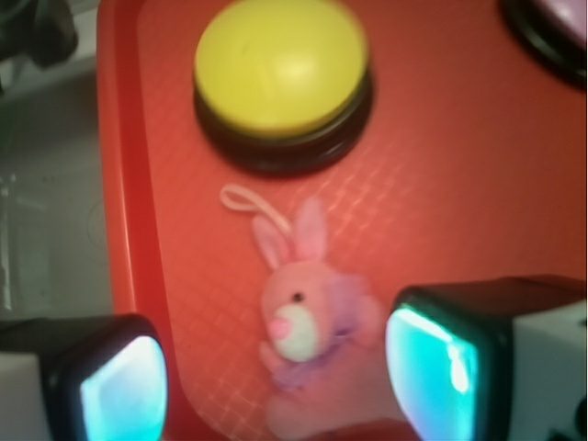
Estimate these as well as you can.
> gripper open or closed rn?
It's open, with the two fingers well apart.
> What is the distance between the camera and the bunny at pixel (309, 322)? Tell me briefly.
Maybe 101 millimetres.
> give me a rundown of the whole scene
A pink plush bunny with a purple bow and a pale loop cord lies on a red tray, between the two gripper fingers. A yellow dome button with a black base sits above it, and part of a pink one shows at the top right. A grey basin-like surface is visible to the left of the tray.
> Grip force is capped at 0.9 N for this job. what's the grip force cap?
0.9 N
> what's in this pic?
A wrist-camera view of a pink plush bunny and a yellow dome button on a red tray, with gripper fingers at both sides.
